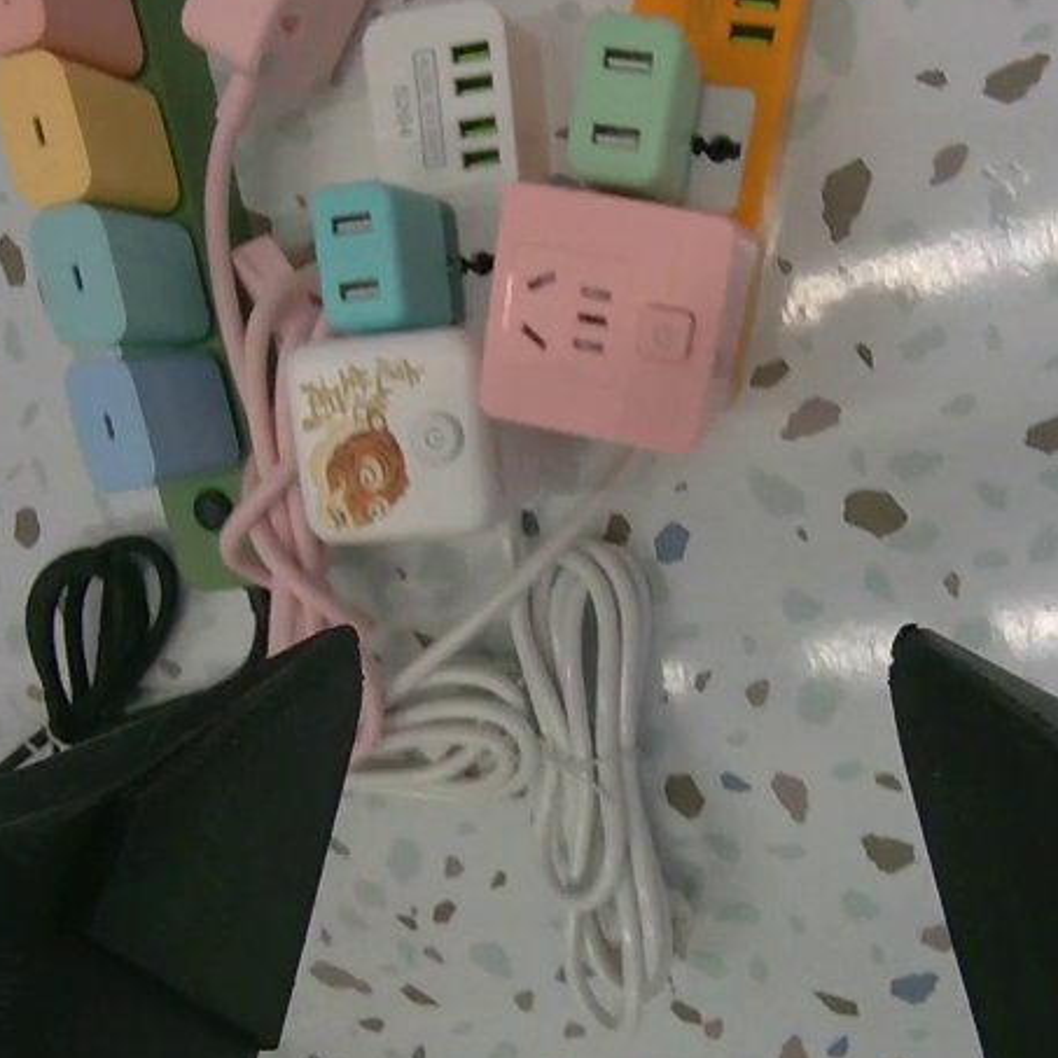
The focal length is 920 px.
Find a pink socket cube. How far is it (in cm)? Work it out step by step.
Location: (622, 295)
Edges: (493, 296), (738, 343)
Size in pixels = sqrt((738 - 493)**2 + (343 - 296)**2) = 249 px
True size ~ 6.3 cm
Distance from the camera = focal length * true size / size in pixels = 920 * 6.3 / 249 = 23.3 cm
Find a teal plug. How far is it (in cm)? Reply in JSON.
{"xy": [631, 129], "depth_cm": 22.8}
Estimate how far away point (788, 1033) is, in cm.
36.3
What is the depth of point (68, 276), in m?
0.279
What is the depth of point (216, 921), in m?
0.099
